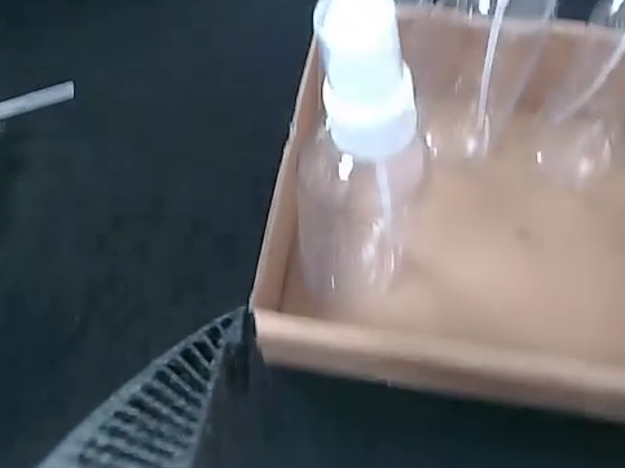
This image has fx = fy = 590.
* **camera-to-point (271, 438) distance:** 0.228 metres.
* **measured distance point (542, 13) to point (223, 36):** 0.154 metres.
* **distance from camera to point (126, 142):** 0.272 metres.
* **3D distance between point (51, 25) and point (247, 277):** 0.171 metres.
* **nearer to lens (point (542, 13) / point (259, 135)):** Point (542, 13).
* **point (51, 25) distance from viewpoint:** 0.299 metres.
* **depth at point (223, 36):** 0.294 metres.
